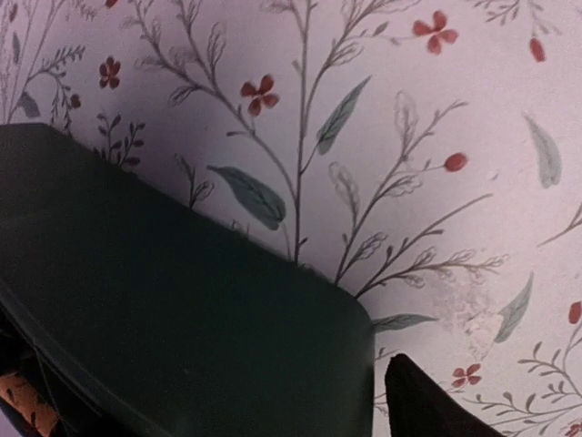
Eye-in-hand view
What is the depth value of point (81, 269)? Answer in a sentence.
The distance from the camera to point (81, 269) is 70 millimetres.
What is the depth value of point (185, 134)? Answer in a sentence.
The distance from the camera to point (185, 134) is 114 millimetres.
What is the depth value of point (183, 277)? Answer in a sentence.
The distance from the camera to point (183, 277) is 86 millimetres.
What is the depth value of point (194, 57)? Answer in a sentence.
The distance from the camera to point (194, 57) is 104 millimetres.
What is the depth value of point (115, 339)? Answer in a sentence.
The distance from the camera to point (115, 339) is 59 millimetres.
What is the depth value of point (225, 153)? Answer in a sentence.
The distance from the camera to point (225, 153) is 111 millimetres.
